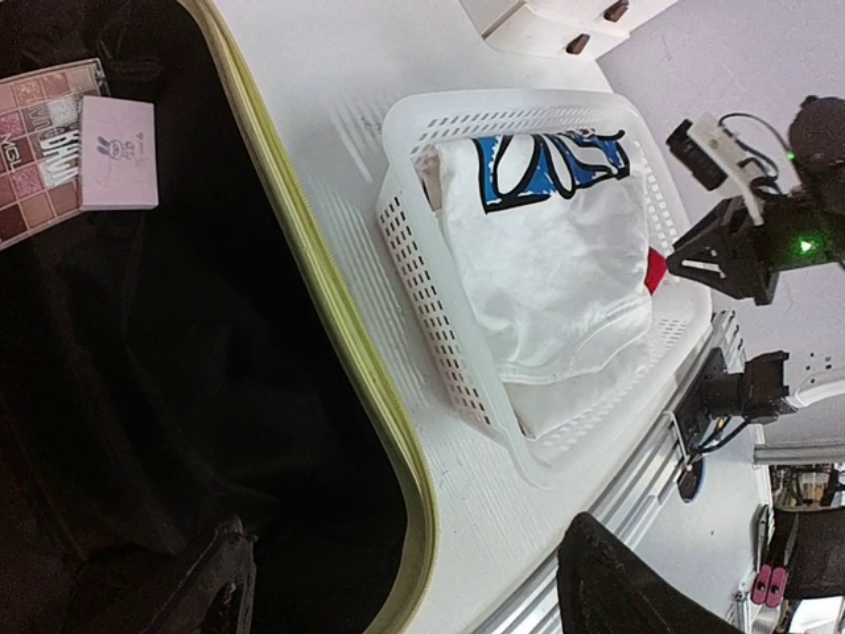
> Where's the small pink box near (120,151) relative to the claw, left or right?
Left
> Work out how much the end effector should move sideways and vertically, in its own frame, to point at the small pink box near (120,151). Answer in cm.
17.7 centimetres left and 7.9 centimetres up
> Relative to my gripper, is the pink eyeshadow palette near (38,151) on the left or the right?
Left
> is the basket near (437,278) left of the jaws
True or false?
False
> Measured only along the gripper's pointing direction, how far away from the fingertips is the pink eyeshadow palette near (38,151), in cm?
15.1 centimetres
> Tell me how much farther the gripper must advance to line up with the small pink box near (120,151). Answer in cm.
18.4 centimetres
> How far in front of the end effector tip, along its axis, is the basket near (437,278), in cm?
16.6 centimetres
